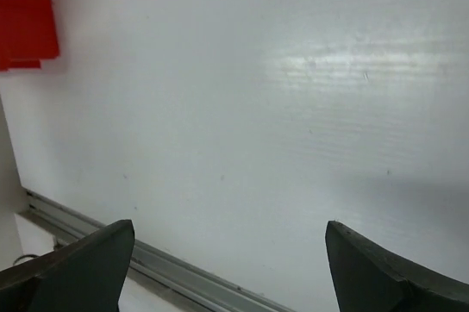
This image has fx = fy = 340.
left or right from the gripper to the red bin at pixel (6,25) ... left
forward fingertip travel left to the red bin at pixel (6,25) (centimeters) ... 29.6
